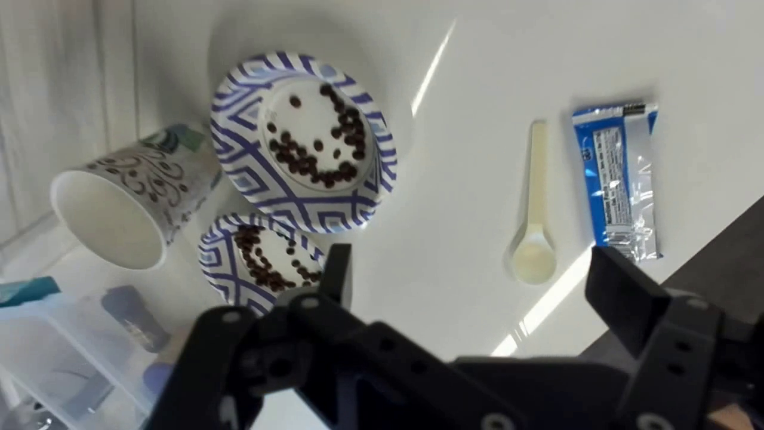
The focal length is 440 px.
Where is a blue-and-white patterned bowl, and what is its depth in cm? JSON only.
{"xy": [322, 211], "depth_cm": 38.1}
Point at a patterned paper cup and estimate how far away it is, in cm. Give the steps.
Pixel: (126, 199)
Opposite edges: (121, 150), (165, 256)
Size in pixels = sqrt((165 - 121)**2 + (256 - 150)**2) = 115 px
Real size ~ 8.6 cm
Distance = focal length * real size / size in pixels = 440 * 8.6 / 115 = 32.9 cm
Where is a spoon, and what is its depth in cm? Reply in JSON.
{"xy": [534, 260], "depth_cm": 38.5}
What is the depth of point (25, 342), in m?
0.481
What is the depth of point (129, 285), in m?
0.541
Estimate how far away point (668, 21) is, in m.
0.261
